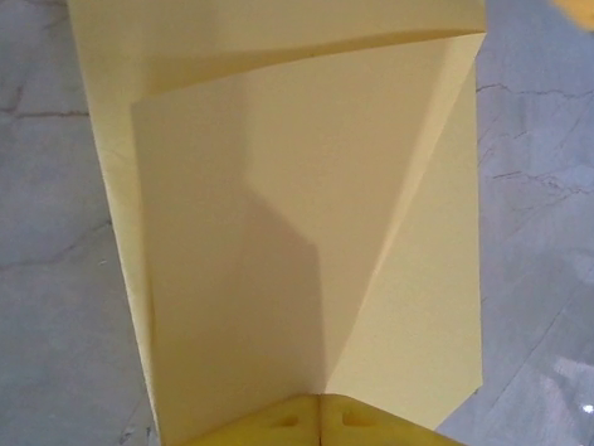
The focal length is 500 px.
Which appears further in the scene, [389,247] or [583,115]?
[583,115]

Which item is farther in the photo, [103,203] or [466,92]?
[466,92]

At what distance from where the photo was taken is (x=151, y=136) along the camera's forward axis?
68mm

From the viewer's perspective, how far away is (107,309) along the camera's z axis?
6.6cm

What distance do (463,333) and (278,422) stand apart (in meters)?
0.072

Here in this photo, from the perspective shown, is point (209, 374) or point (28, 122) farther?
point (209, 374)

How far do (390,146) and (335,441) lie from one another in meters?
0.058

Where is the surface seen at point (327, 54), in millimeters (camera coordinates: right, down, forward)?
(5, -29, 87)

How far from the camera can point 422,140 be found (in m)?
0.108

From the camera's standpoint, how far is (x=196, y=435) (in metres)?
0.078

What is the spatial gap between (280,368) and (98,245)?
4.0 cm

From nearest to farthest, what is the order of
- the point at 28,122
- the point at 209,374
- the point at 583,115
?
1. the point at 28,122
2. the point at 209,374
3. the point at 583,115

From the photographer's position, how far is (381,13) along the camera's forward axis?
0.095 m

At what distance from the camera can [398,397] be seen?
0.373 feet

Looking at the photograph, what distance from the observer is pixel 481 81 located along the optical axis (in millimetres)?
123

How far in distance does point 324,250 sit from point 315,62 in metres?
0.033

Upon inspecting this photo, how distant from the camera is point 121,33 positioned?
6.3 centimetres

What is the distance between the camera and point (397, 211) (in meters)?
0.105

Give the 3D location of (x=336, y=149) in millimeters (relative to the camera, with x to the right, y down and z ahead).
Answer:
(7, -13, 91)

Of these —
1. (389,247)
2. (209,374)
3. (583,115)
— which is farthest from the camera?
(583,115)

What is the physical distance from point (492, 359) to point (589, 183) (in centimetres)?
8.7

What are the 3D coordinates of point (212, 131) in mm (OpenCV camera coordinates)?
(-12, -13, 74)

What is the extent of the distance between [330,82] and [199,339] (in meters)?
0.049
